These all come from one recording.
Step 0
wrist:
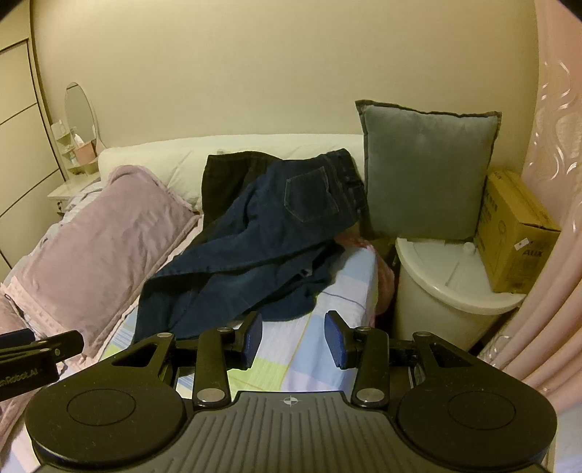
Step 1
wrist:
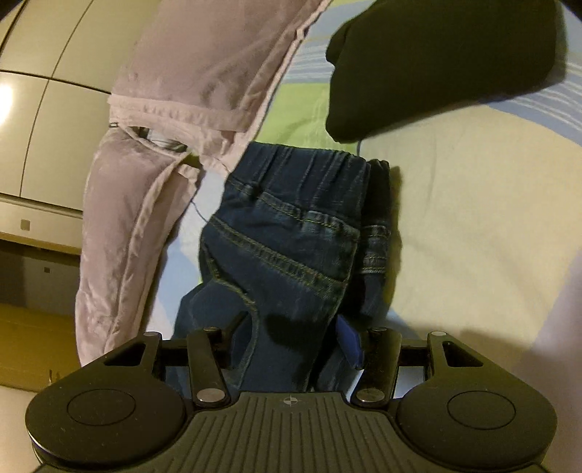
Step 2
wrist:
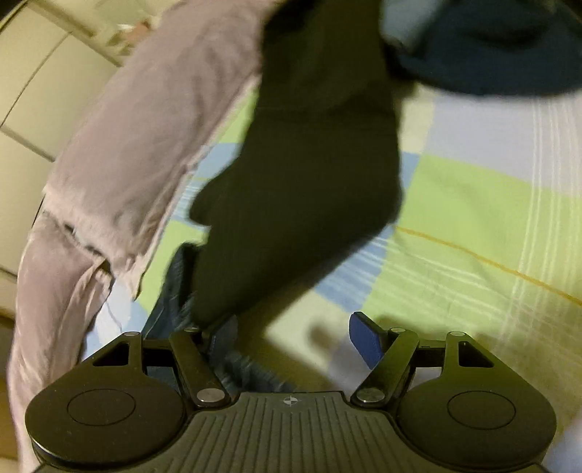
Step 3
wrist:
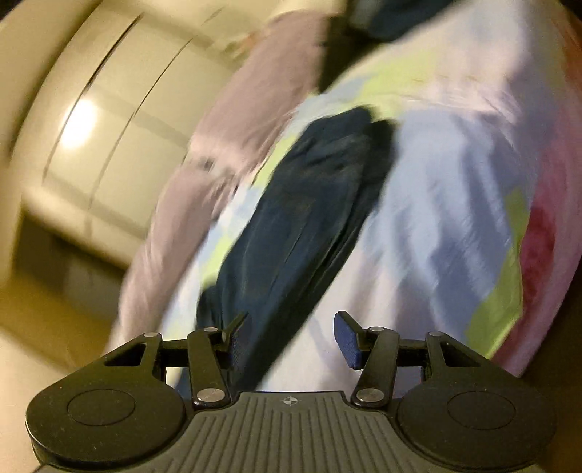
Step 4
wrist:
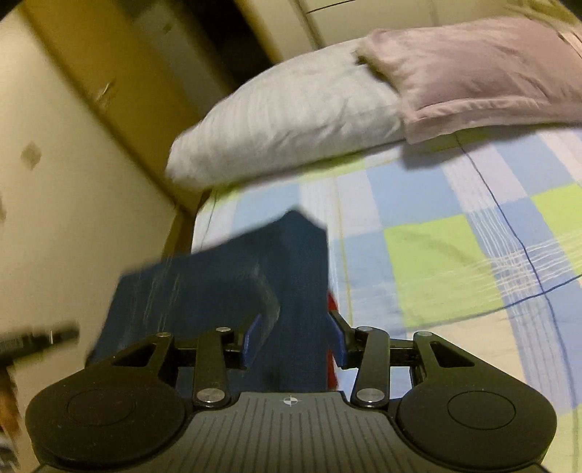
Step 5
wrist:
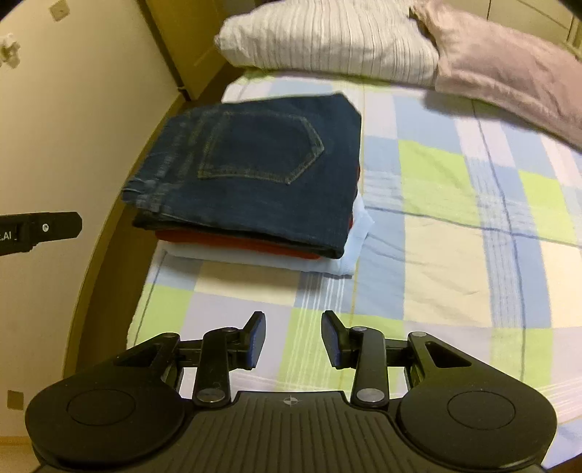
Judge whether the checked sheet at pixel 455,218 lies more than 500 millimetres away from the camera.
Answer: No.
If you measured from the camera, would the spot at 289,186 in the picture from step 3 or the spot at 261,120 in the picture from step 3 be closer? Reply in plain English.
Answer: The spot at 289,186 in the picture from step 3, it seems.
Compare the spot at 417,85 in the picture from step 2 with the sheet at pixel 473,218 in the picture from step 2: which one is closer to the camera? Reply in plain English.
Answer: The sheet at pixel 473,218 in the picture from step 2 is in front.
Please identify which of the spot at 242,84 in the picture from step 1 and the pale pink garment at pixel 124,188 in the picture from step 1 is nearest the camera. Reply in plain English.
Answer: I'd say the spot at 242,84 in the picture from step 1.
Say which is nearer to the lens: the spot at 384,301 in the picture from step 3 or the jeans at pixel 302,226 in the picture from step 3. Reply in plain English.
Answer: The spot at 384,301 in the picture from step 3 is nearer the lens.
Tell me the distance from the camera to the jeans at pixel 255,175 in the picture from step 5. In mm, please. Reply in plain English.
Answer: The jeans at pixel 255,175 in the picture from step 5 sits about 291 millimetres away.
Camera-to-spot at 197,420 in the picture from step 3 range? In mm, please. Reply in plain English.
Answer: That's 49 millimetres.
